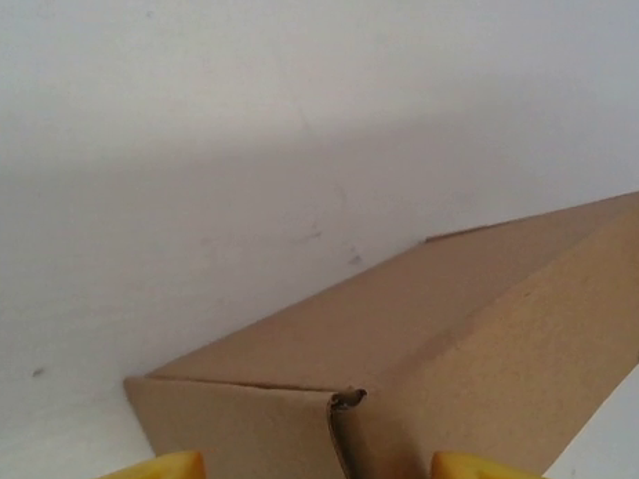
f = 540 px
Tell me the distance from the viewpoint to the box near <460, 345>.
I'd say 10.4 centimeters.
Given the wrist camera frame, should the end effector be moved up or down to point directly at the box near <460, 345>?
The answer is up.
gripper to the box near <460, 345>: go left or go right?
Right, no doubt.
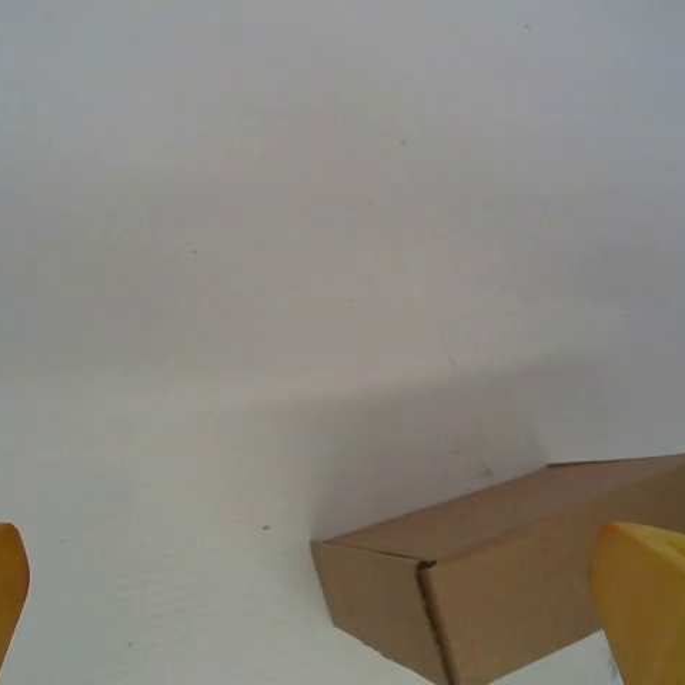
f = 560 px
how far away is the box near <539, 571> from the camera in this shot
Somewhere near 17.8 centimeters.
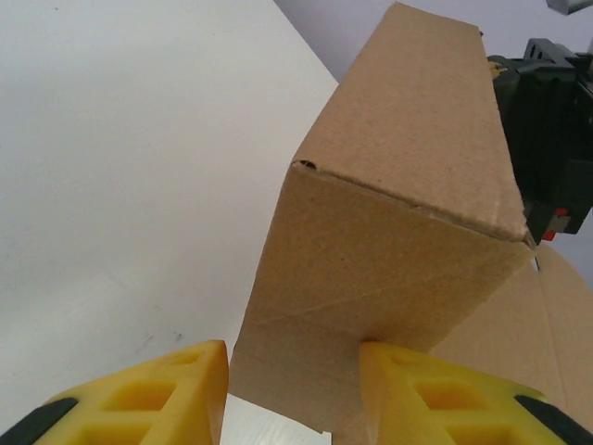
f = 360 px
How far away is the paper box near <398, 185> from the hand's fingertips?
Looks like 5.3 centimeters.
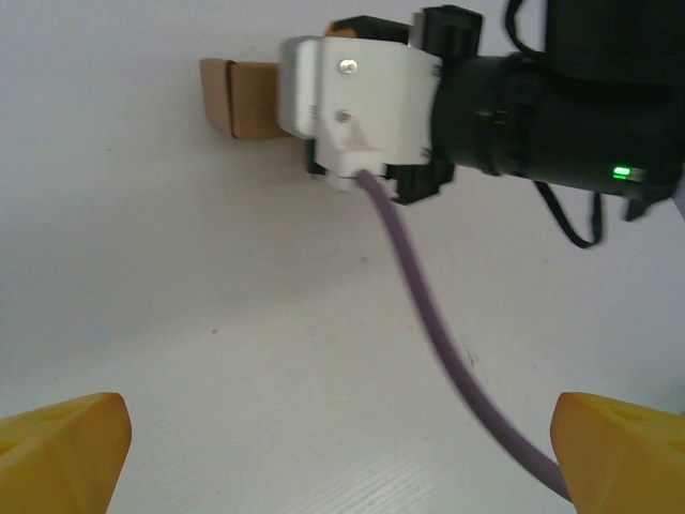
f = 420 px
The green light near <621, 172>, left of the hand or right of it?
That's right.
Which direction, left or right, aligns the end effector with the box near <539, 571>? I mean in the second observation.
Easy: right.
